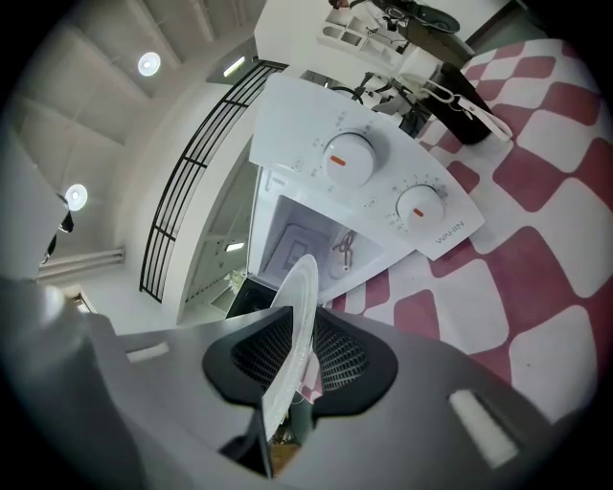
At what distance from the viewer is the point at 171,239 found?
1919mm

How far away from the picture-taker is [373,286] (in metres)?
0.270

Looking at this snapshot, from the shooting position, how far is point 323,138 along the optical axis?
0.309ft

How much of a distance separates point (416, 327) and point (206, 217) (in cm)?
232.7

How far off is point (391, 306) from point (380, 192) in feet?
0.608

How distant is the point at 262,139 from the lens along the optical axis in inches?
4.16

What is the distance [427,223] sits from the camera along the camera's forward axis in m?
0.099

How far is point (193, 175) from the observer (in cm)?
185.0

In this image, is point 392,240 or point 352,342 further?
point 392,240

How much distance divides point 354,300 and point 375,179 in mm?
279

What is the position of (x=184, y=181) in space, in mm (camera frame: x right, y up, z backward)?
(-1962, 971, -1825)

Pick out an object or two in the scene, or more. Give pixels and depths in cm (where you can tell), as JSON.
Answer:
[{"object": "control knobs", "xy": [350, 158], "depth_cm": 8.7}, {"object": "plate", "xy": [302, 321]}]

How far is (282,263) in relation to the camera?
1.434 feet

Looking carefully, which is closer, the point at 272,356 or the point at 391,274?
the point at 272,356

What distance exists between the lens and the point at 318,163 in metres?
0.109

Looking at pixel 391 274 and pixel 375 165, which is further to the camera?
pixel 391 274

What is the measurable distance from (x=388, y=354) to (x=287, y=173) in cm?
14.5

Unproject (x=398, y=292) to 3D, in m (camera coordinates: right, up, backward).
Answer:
(0.147, -0.081, -0.200)
